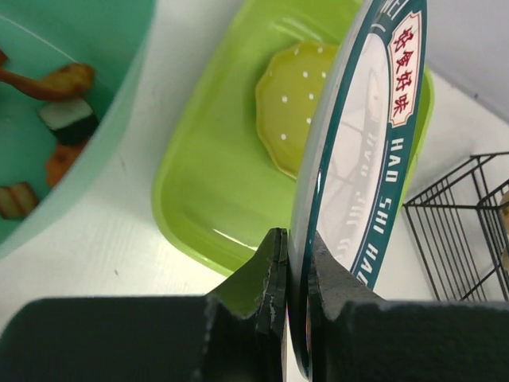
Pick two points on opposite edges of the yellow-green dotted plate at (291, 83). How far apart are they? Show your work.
Physical size ≈ 16.1 cm
Opposite edges: (269, 154), (305, 41)
Size in pixels = √((305 - 269)² + (154 - 41)²) = 119 px
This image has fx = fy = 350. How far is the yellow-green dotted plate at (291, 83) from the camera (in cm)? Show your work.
Depth = focal length × physical size / size in pixels = 350 × 16.1 / 119 = 47.4 cm
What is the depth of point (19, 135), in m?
0.333
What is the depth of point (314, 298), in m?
0.076
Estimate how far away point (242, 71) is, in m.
0.430
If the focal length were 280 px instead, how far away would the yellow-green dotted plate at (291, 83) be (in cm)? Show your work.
Depth = focal length × physical size / size in pixels = 280 × 16.1 / 119 = 37.9 cm
